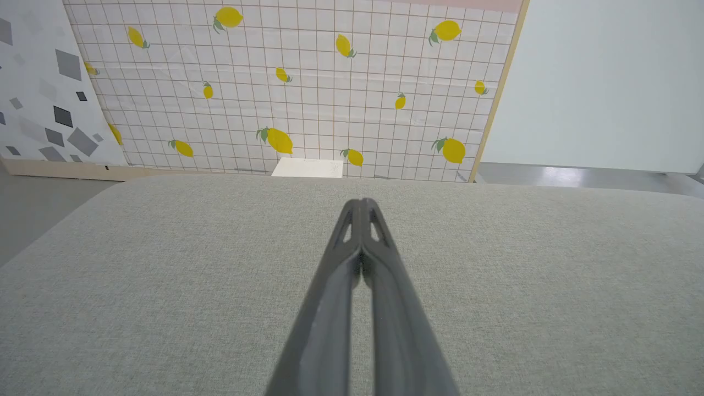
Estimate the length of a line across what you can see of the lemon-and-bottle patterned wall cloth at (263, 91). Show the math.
Actual span ≈ 126.8 cm
Edge pixels: (96, 91), (495, 91)
Span in the image = 495 − 96 = 399 px
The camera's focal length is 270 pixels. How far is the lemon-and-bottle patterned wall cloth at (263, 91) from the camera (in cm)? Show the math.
Distance = focal length × actual span / span in the image = 270 × 126.8 / 399 = 85.8 cm
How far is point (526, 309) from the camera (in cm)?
23.7
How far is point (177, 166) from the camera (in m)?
1.000
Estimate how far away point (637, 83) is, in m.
0.951
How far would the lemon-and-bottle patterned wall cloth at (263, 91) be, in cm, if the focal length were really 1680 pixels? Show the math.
Distance = focal length × actual span / span in the image = 1680 × 126.8 / 399 = 533.9 cm
